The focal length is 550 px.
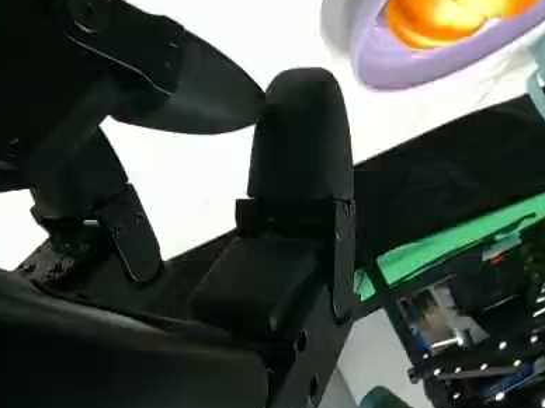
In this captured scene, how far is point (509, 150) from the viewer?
965 mm

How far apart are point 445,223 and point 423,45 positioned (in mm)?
658

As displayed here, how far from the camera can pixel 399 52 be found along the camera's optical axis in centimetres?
35.7

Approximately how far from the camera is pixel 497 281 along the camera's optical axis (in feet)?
10.747

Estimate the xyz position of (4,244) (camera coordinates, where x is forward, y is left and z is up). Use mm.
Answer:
(374, 182, -28)

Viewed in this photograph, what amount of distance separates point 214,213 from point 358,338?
44.63 inches

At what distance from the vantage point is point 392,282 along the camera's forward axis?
3.453ft

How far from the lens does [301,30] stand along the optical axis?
29.7 centimetres

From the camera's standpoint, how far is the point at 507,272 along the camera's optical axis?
3.265m

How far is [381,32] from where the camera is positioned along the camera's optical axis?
1.070ft

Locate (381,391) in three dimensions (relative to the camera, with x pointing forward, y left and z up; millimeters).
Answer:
(1380, -276, -479)

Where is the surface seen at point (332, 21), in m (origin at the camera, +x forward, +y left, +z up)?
(0.303, -0.033, 0.100)

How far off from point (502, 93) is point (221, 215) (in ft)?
1.105

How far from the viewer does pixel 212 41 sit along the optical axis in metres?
0.271

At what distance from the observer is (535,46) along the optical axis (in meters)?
0.503
